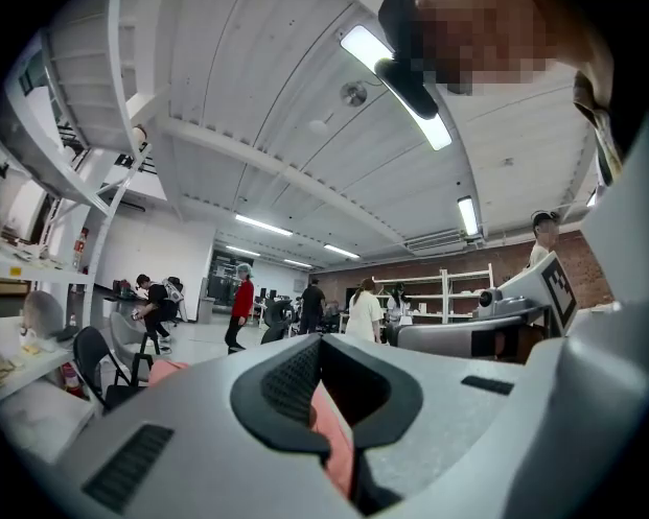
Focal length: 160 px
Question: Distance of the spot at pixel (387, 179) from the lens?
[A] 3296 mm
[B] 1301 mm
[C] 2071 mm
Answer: [C]

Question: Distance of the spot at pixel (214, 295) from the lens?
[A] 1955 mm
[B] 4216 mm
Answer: [B]

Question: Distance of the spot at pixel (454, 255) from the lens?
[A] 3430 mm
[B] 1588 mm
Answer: [A]

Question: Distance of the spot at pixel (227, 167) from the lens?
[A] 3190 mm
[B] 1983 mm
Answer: [B]

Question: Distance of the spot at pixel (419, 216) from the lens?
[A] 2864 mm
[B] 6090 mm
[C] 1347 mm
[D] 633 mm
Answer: [A]

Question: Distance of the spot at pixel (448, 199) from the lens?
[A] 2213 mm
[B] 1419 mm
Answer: [A]

